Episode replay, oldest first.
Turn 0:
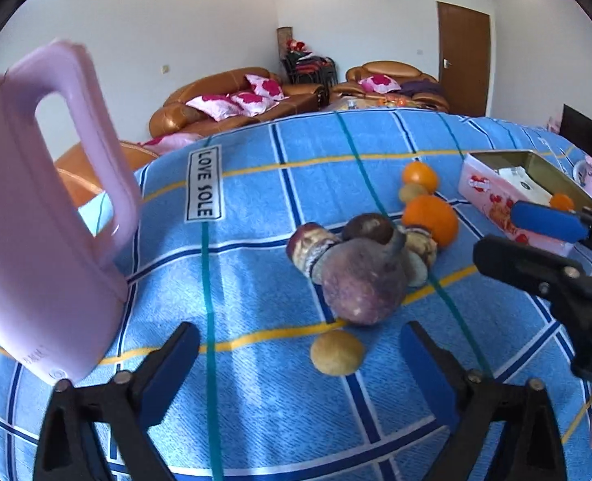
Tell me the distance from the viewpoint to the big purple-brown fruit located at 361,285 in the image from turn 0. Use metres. 0.117 metres
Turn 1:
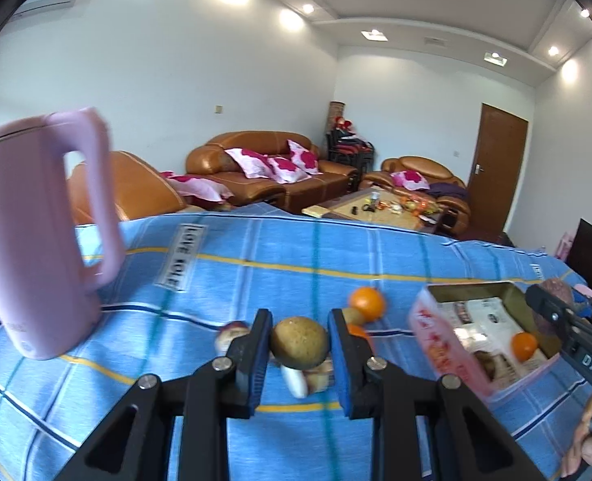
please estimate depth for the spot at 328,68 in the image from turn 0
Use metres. 3.109 metres
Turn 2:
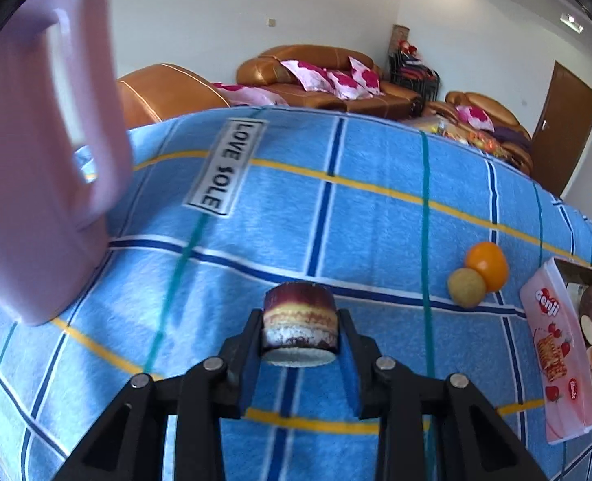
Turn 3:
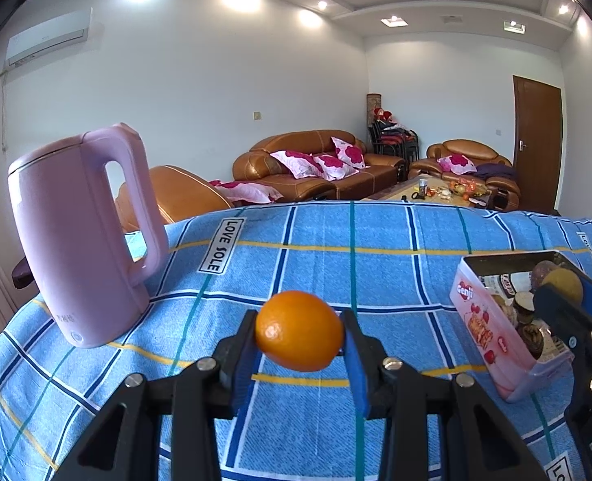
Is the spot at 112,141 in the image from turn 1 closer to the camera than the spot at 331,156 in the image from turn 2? no
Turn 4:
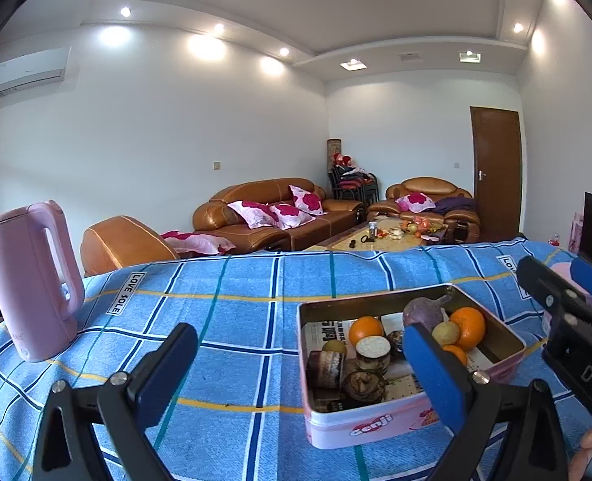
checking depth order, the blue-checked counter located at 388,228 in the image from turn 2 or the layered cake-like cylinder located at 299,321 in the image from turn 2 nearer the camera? the layered cake-like cylinder
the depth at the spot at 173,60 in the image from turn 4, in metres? 1.889 metres
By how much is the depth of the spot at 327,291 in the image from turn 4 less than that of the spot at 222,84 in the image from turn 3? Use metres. 1.712 metres
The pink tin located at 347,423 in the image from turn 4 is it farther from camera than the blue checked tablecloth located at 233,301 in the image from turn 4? no
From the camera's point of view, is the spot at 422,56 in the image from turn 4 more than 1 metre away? yes
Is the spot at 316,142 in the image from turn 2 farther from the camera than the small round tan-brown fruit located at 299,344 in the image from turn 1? yes
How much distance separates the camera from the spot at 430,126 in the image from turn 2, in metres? 1.443 metres
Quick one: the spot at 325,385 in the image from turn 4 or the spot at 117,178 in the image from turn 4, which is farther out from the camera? the spot at 117,178 in the image from turn 4
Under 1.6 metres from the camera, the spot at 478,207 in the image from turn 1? no
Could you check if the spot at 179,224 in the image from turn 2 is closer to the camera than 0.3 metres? yes
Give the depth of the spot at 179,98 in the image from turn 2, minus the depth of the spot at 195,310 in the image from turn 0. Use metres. 0.537 metres
